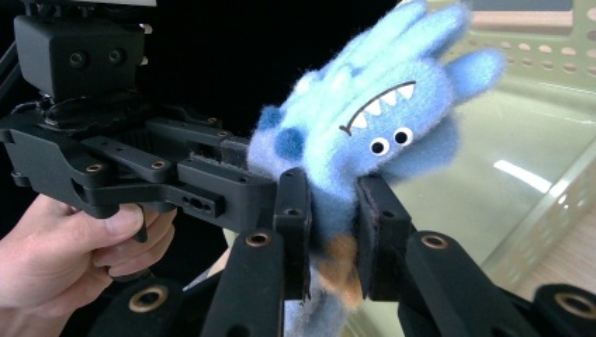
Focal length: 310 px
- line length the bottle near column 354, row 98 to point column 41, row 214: Not in this picture.
- point column 48, row 160 depth (from camera): 5.0 in.
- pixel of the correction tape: Not in the image.
